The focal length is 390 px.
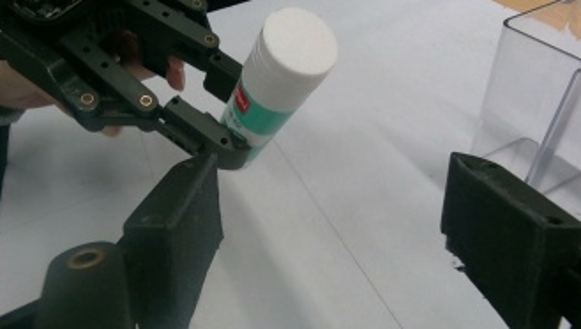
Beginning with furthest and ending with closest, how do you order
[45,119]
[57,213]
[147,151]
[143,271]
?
[45,119], [147,151], [57,213], [143,271]

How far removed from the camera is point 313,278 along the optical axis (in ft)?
0.688

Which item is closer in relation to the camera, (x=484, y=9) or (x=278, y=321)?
(x=278, y=321)

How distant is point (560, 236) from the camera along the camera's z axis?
2.58 inches

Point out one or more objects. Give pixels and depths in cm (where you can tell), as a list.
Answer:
- white cap (299,41)
- white table (348,213): 23.8 cm

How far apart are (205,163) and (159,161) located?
21.9 cm

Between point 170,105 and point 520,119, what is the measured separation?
0.172 meters

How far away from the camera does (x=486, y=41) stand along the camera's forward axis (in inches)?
14.10

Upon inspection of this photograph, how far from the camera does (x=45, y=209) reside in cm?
27.2

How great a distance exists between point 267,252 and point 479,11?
0.353 m

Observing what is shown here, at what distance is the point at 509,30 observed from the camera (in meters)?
0.178

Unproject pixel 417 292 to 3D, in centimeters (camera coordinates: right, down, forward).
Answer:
(6.5, 6.5, 19.6)

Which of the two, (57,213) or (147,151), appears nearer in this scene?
(57,213)

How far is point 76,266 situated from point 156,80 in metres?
0.341

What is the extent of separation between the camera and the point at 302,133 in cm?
29.7

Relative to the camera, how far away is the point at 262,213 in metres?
0.246

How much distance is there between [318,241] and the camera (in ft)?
0.742

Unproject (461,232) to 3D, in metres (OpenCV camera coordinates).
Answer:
(0.041, 0.016, 0.091)
